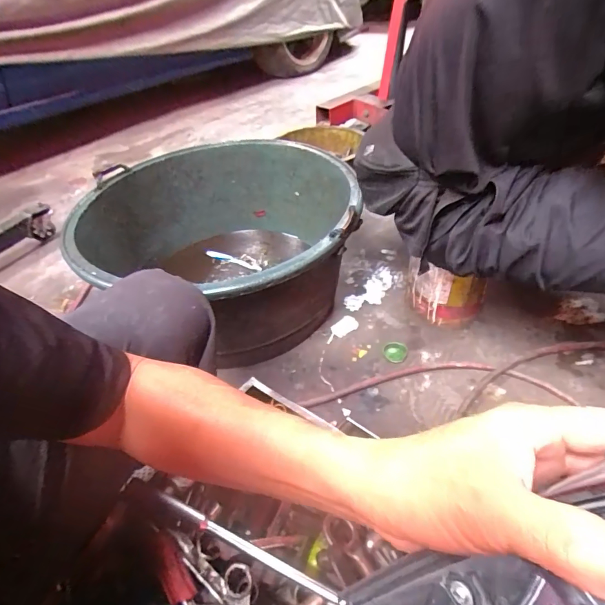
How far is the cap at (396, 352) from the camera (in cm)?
79.1
